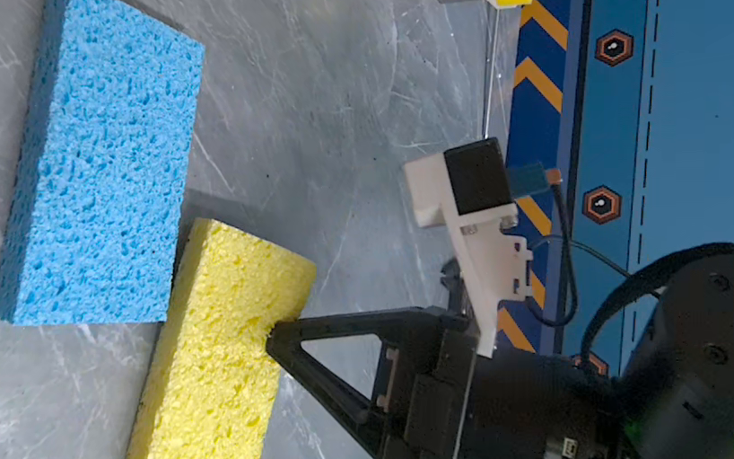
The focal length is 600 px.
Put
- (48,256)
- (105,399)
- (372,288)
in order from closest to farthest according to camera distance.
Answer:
(48,256), (105,399), (372,288)

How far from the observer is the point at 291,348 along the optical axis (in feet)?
1.02

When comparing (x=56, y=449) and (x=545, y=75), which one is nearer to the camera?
(x=56, y=449)

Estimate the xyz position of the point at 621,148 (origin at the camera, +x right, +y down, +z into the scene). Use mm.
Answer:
(315, -102, 848)

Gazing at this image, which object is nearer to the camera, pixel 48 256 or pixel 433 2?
pixel 48 256

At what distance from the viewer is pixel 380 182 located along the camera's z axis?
1.600ft

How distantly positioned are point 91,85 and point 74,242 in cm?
5.7

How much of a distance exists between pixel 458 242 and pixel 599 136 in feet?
2.09

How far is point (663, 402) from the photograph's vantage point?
0.23m

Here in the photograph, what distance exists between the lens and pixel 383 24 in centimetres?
46.9

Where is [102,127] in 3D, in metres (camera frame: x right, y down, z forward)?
(-0.104, -0.037, 0.220)

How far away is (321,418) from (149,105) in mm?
269

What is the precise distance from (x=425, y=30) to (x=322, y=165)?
20.5 centimetres

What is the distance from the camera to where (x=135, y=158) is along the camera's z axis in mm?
236

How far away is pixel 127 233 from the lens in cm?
23.6

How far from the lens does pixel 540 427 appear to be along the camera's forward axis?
0.27 metres

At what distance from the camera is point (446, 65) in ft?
1.97

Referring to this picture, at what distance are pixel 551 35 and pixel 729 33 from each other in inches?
7.76

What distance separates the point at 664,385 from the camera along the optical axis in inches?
8.76

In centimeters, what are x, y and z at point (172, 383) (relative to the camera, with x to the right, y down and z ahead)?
(-9.0, 6.5, 26.8)

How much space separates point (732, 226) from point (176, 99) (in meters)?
0.74

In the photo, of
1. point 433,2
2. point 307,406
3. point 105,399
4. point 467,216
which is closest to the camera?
point 105,399
